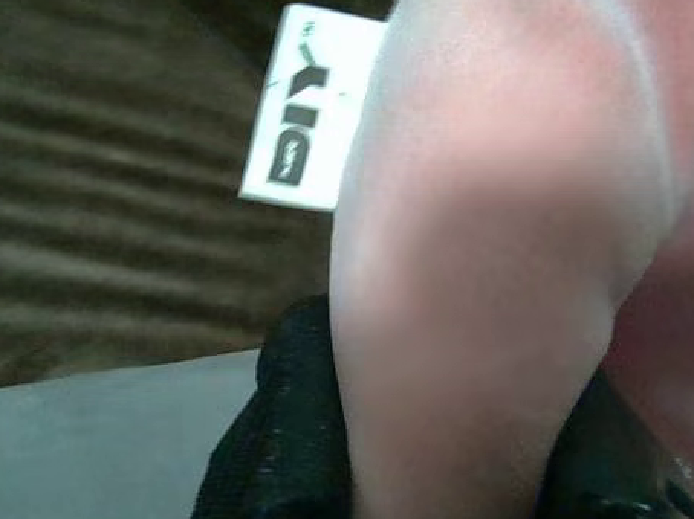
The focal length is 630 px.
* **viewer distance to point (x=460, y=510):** 60mm
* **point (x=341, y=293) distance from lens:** 65mm
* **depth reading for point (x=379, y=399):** 60mm
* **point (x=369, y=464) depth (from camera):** 60mm
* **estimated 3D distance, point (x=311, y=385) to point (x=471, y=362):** 18mm
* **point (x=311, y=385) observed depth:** 65mm
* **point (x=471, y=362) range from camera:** 57mm
